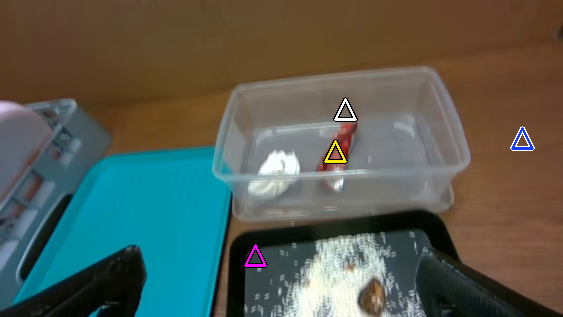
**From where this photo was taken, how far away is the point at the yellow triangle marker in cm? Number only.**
46.0

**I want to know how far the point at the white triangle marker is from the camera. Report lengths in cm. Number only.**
49.4

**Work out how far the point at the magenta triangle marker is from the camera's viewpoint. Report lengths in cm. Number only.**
40.1

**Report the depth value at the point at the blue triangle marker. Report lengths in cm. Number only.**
44.0

